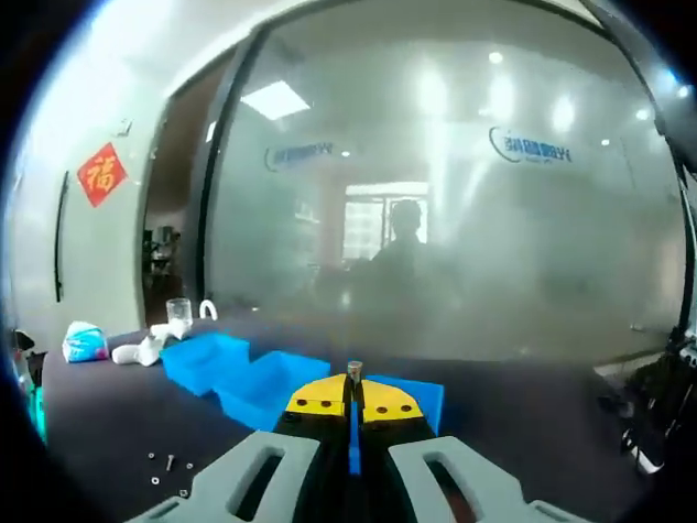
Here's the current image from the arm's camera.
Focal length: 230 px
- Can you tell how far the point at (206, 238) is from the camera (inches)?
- Approximately 29.9 inches.
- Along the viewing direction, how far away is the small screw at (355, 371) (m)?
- Approximately 0.112 meters.
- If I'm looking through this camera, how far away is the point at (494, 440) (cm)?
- Approximately 19.0 centimeters.
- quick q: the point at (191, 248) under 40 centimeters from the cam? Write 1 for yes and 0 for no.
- 0
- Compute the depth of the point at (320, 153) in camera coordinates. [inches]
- Approximately 23.1 inches.
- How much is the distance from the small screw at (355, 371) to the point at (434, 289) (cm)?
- Approximately 42.5 centimeters.
